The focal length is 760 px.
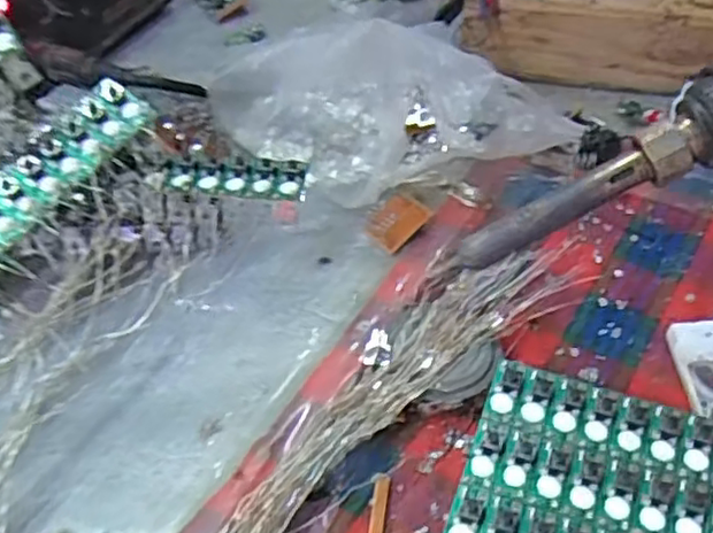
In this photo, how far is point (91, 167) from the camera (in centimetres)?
26.0

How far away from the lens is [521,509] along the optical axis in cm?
20.1

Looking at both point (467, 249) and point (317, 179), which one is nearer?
point (467, 249)

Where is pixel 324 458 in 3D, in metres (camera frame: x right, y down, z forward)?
(-0.009, 0.056, 0.218)

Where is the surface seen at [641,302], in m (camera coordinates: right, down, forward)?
(0.102, 0.013, 0.268)

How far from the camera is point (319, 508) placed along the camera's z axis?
0.22 metres

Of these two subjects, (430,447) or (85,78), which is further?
(85,78)

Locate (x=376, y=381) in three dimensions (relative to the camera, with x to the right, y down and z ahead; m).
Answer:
(0.006, 0.036, 0.234)

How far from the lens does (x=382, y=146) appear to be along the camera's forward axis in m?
0.32

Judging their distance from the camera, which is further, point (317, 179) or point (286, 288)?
point (317, 179)

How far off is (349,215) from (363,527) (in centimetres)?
13.1

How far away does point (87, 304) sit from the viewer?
25.6cm

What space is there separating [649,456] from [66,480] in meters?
0.17

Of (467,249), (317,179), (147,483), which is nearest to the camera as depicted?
(467,249)

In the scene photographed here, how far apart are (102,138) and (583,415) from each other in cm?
18.0

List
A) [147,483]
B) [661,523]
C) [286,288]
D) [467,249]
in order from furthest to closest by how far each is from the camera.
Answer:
[286,288]
[147,483]
[661,523]
[467,249]

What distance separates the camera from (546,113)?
29.4 centimetres

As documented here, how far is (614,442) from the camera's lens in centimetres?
21.5

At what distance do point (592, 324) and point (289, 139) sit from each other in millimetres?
148

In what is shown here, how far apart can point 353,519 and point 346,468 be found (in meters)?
0.02

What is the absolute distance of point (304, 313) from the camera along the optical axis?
0.27m

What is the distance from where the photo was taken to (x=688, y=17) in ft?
1.09

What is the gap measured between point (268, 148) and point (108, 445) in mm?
142
